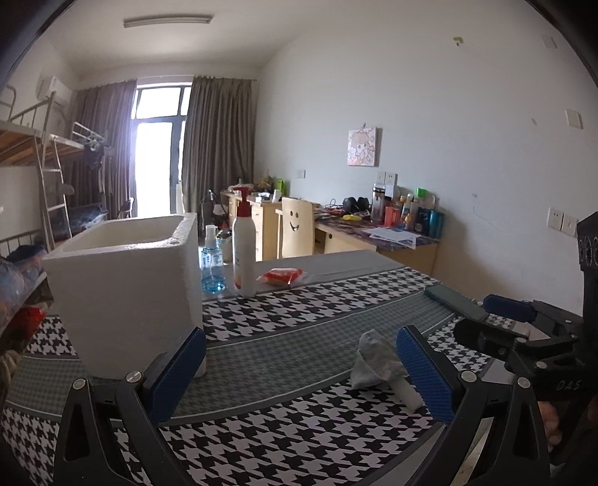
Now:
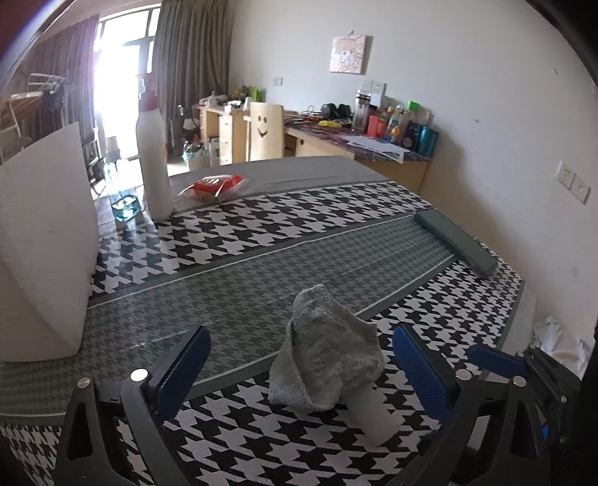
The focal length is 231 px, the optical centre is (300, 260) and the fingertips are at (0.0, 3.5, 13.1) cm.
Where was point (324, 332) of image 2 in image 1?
[378, 350]
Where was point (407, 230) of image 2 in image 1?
[419, 302]
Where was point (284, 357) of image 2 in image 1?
[359, 362]
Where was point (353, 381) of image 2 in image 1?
[395, 372]
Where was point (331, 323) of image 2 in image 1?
[381, 346]
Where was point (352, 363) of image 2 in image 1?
[394, 363]
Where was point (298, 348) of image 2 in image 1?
[366, 359]
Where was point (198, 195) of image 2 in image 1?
[272, 282]
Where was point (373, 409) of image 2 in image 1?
[407, 392]
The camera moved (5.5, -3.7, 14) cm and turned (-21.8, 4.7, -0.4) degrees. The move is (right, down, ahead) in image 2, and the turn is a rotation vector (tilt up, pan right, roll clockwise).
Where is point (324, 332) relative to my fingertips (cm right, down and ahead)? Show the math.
Match in image 1: (378, 350)
Lens distortion: too large to triangulate
Depth by eye ~ 13.4 cm
Right of the camera ~ 1.5 cm
Down from the camera ~ 4.3 cm
Offset = (right, down, depth) - fingertips = (1.5, 4.3, 13.4) - (0.0, 3.5, 13.1) = (1.5, 0.8, 0.3) cm
If I closed now, would that point be between the fingertips? yes
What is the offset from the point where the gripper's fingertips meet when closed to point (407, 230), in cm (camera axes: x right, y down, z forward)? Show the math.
Match in image 1: (419, 302)
Lens distortion: too large to triangulate
Depth by eye ~ 31.8 cm
Right of the camera ~ 16.0 cm
Down from the camera ~ -4.5 cm
Offset = (right, down, depth) - fingertips = (16.0, -4.5, 31.8) - (0.0, 3.5, 13.1) = (16.0, -8.0, 18.7) cm
If I closed now, would that point be between the fingertips? no
